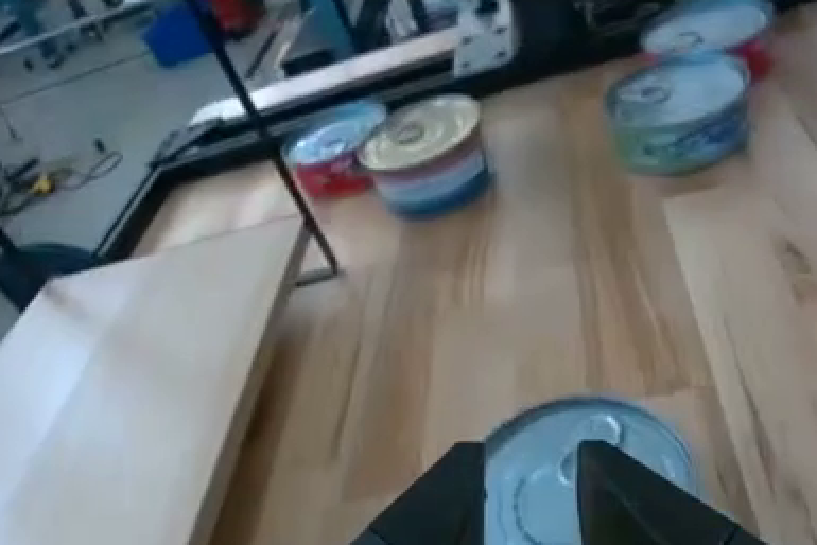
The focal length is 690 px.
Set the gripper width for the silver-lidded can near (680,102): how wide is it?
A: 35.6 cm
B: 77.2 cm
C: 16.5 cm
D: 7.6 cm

D

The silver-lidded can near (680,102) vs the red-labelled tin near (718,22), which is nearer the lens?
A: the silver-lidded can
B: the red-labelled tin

A

